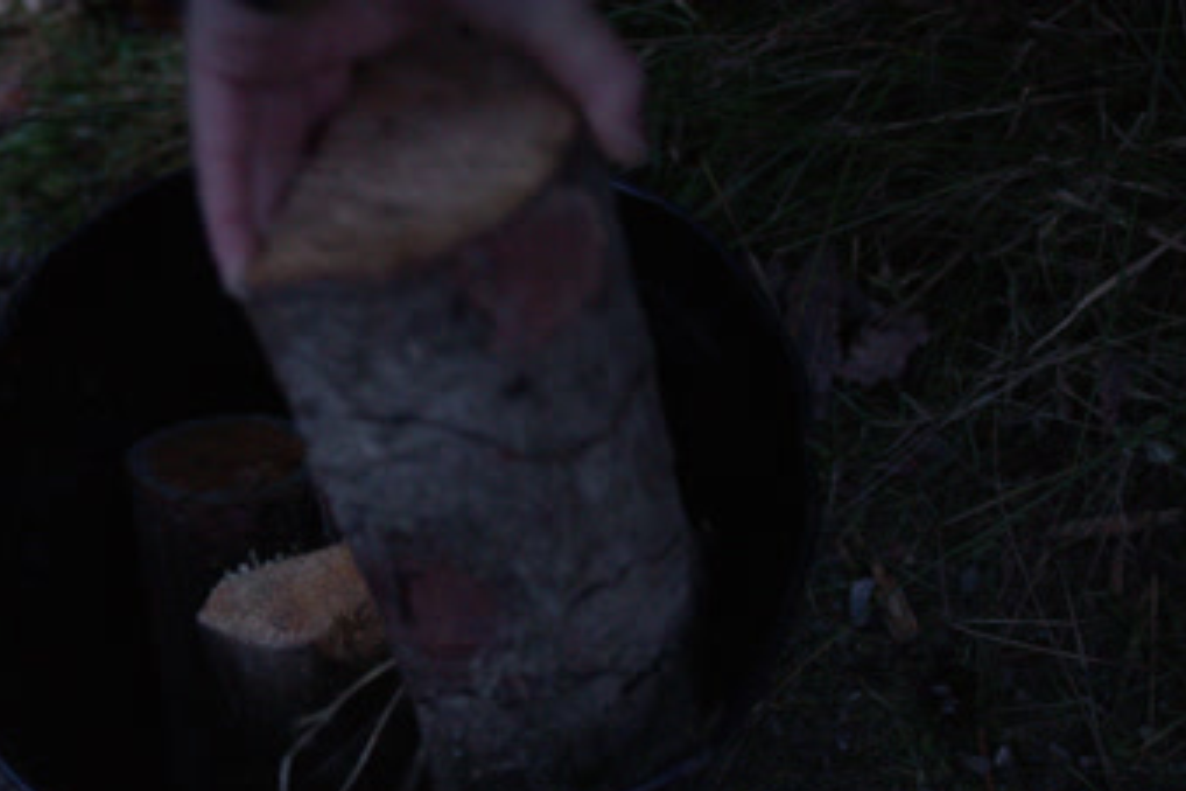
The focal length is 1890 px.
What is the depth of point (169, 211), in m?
1.022
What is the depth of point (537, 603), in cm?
74.5
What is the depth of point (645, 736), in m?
0.809
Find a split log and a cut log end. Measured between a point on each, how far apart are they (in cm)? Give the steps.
Split log: at (491, 428), depth ≈ 68.3 cm
Cut log end: at (418, 162), depth ≈ 66.4 cm
Difference in the image plane ≈ 9.7 cm
Depth difference = 68.3 − 66.4 = 1.9 cm
Total distance = √(difference in the image plane² + depth difference²) = √(9.7² + 1.9²) = 9.9 cm
